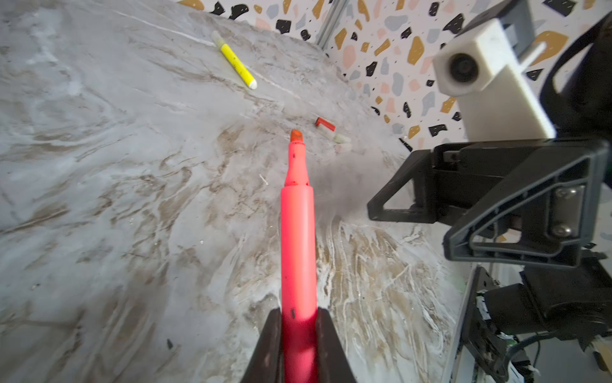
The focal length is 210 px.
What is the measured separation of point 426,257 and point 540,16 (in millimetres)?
527

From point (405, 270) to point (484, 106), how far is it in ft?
0.78

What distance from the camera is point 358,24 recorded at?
0.67 m

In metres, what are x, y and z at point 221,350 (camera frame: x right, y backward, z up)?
(-0.064, -0.170, -0.110)

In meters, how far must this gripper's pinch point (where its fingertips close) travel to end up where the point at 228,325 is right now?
0.12

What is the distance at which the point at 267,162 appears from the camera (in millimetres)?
303

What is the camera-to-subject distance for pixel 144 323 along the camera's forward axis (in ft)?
0.51

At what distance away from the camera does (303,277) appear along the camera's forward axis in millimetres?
83

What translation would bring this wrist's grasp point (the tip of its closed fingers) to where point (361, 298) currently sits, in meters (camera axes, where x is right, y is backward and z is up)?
(0.073, -0.168, -0.060)

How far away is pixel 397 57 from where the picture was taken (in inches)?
24.51

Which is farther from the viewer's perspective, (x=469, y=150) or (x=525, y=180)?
(x=469, y=150)

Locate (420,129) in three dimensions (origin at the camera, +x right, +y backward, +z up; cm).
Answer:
(34.6, -63.1, 19.6)

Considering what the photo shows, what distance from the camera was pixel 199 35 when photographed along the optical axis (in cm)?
39.0

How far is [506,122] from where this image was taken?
15.4cm

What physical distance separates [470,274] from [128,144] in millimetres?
575

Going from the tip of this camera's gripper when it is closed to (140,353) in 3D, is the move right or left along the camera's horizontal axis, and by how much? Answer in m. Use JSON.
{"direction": "left", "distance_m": 0.110}

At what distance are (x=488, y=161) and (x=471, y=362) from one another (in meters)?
0.29

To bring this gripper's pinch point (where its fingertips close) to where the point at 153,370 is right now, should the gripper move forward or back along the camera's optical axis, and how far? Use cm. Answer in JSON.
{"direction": "forward", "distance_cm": 5.2}

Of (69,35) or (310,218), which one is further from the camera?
(69,35)

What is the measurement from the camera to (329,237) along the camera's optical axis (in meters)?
0.29

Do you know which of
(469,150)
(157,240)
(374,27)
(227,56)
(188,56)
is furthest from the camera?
(374,27)

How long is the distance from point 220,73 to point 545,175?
407 mm

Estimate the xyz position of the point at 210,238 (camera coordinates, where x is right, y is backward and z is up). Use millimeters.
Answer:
(-90, -211, -34)

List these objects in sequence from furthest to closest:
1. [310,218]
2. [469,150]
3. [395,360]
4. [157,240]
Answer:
[395,360] → [157,240] → [469,150] → [310,218]

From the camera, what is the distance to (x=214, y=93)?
32.6 centimetres

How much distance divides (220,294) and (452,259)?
6.94 inches

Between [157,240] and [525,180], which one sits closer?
[525,180]
